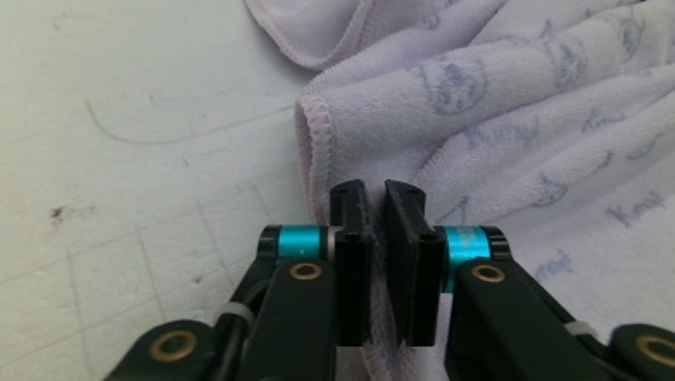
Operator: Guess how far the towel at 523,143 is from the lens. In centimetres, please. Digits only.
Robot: 12.7
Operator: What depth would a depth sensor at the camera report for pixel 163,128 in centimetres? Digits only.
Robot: 14.5
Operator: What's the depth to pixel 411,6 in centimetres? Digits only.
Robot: 15.6
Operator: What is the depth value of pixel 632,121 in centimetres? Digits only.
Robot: 15.1
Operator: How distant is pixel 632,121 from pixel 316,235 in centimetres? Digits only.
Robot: 14.7
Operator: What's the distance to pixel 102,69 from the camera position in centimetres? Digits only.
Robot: 16.2
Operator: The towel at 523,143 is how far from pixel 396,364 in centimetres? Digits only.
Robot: 8.6
